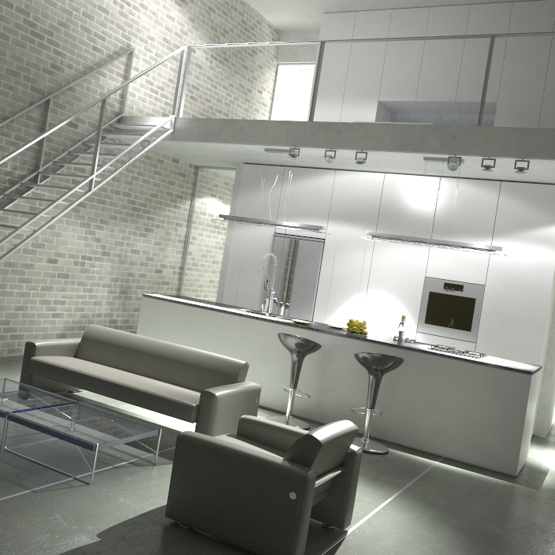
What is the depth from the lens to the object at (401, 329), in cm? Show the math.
Edges: (402, 314), (400, 344)
Actual size across the line of sight ≈ 32.1 cm
Size in pixels = √((402 - 400)² + (344 - 314)²) = 30 px
Focal length ≈ 700 px
Distance from the camera = focal length × actual size / size in pixels = 700 × 32.1 / 30 = 749.0 cm
